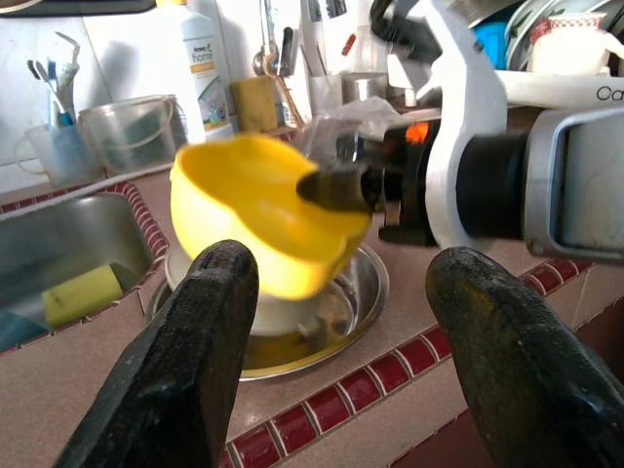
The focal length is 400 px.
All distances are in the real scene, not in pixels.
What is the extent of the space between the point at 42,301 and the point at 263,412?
1.640 ft

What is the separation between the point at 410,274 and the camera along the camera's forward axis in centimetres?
28.2

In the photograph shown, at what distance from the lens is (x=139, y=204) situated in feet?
1.53

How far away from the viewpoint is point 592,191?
127 millimetres

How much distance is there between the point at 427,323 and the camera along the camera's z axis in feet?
0.78

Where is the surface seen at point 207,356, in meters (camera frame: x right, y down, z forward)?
(-0.017, 0.020, 0.062)

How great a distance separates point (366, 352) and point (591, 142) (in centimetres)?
15.1

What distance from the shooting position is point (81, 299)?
0.53 metres

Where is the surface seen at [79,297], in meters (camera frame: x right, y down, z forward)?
(-0.318, 0.089, 0.533)

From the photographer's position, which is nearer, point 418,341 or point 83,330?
point 418,341

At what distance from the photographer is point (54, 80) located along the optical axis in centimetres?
48.1

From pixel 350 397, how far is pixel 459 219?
10.9 centimetres

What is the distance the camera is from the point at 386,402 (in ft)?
0.69

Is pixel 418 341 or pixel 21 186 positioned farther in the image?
pixel 21 186

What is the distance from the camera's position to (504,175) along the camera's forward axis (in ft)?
0.48

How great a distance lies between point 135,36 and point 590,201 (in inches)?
24.92

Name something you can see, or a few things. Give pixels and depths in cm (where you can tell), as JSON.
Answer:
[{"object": "steel dish", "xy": [331, 313], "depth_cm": 25.5}, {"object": "yellow bowl", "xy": [254, 213]}]

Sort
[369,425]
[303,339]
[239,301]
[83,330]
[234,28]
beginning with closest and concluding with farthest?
[239,301]
[369,425]
[303,339]
[83,330]
[234,28]
